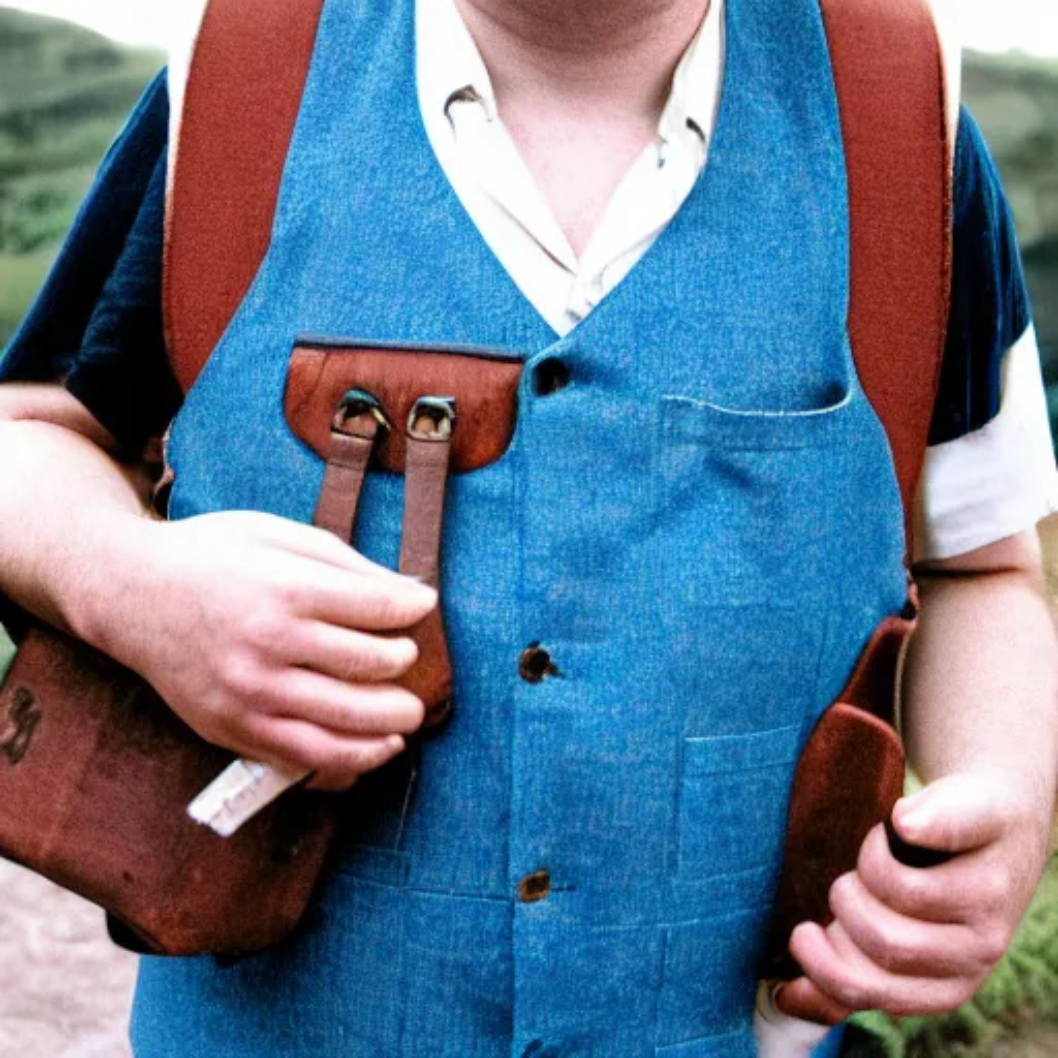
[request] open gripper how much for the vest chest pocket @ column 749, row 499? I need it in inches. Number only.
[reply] 3.7
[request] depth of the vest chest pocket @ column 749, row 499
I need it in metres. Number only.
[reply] 0.951
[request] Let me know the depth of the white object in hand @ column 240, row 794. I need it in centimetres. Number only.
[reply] 89.9
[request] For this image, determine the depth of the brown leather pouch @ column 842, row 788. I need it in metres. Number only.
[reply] 0.979
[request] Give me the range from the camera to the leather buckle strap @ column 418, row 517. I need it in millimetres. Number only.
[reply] 928
